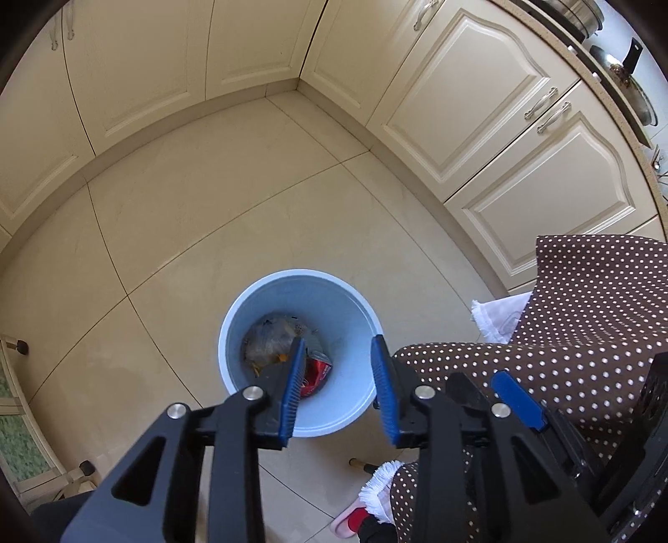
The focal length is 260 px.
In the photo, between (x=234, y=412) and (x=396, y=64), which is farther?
(x=396, y=64)

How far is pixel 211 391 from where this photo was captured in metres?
0.471

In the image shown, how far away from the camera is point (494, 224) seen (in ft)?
2.298

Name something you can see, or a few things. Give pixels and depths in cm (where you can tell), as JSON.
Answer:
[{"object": "light blue trash bin", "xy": [355, 397], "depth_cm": 37.2}, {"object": "brown polka-dot tablecloth", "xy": [585, 318]}]

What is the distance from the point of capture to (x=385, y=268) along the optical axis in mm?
729

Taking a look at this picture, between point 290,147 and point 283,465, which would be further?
point 290,147

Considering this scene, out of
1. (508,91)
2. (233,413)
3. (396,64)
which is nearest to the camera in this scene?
(233,413)

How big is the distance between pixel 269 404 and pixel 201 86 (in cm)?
94.2

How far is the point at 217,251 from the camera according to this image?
0.586m

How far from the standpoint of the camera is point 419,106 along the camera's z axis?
2.122 ft

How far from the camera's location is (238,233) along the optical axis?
62.0 centimetres

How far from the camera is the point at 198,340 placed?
1.644 feet

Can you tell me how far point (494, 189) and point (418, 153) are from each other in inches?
11.12

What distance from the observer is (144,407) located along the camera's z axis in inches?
15.73

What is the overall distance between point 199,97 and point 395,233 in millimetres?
814

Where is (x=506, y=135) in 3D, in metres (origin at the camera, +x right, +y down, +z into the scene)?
(0.472, -0.383, 0.507)

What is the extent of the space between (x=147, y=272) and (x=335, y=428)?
21.21 inches

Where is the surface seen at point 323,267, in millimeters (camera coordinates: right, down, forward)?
(-25, -21, 667)
